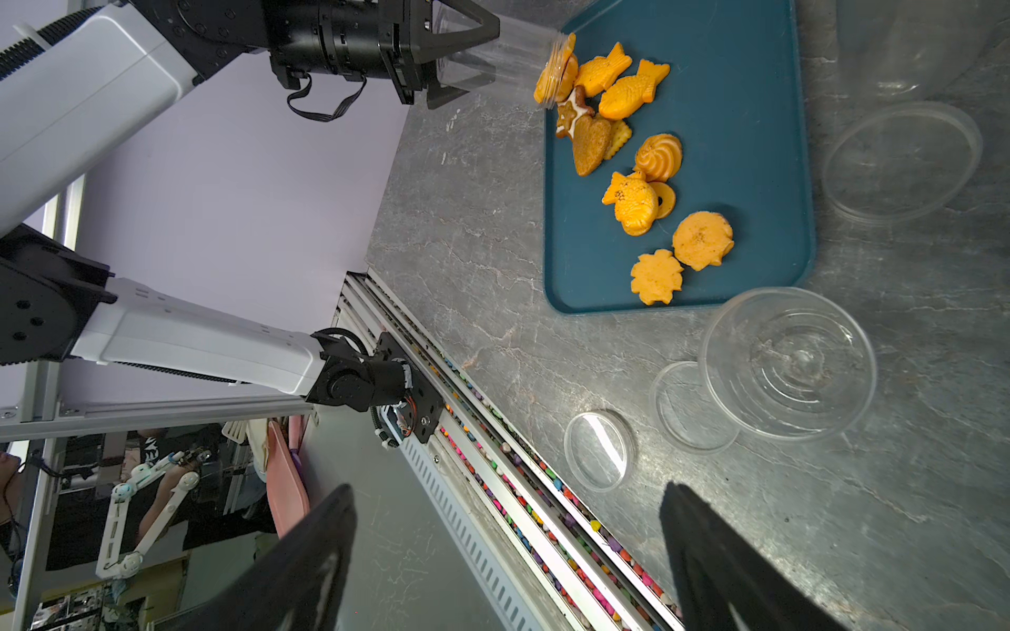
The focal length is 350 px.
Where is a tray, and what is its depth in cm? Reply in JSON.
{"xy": [727, 103], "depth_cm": 28.3}
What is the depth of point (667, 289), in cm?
28.5
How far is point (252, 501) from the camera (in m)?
1.151
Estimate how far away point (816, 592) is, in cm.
22.3
